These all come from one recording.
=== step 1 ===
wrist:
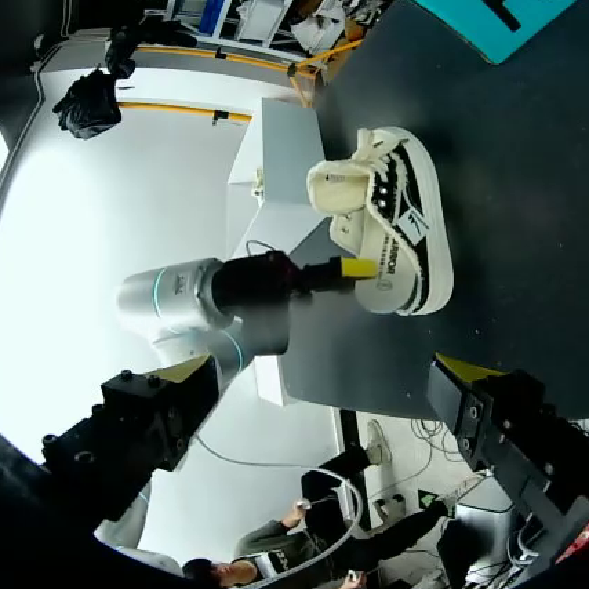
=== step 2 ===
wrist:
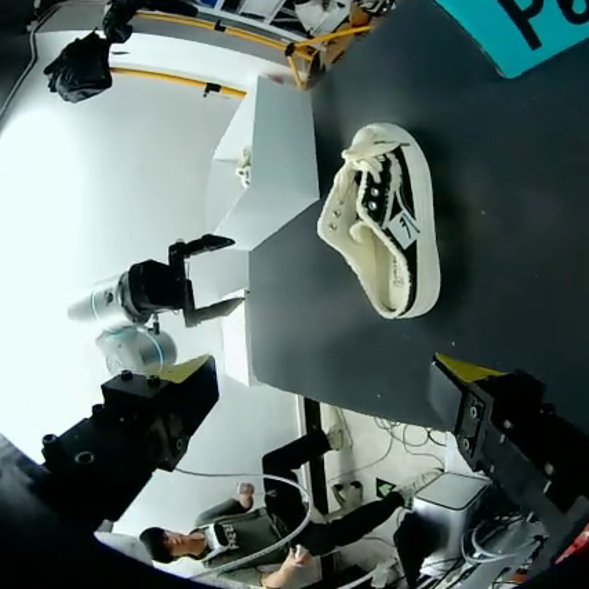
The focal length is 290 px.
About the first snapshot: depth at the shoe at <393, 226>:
29.7 cm
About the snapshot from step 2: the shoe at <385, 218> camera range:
29.6 cm
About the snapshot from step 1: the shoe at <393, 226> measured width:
13.3 cm
